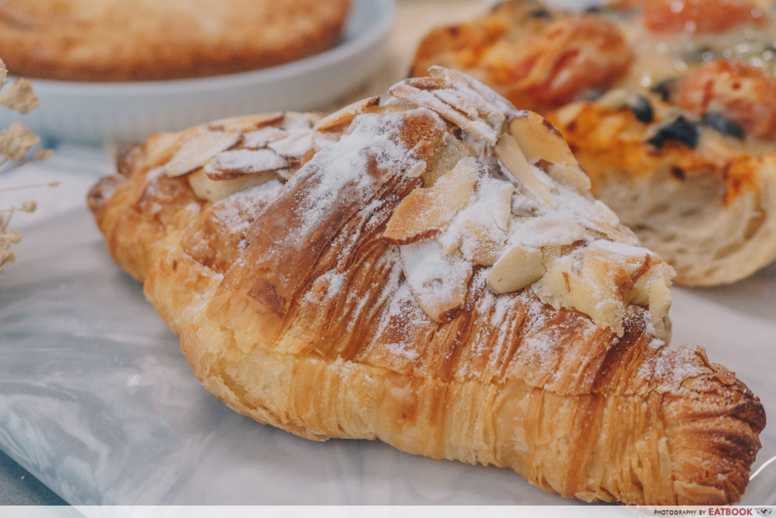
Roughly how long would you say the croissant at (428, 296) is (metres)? 0.155 metres
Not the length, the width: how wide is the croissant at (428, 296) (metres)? 0.081 metres
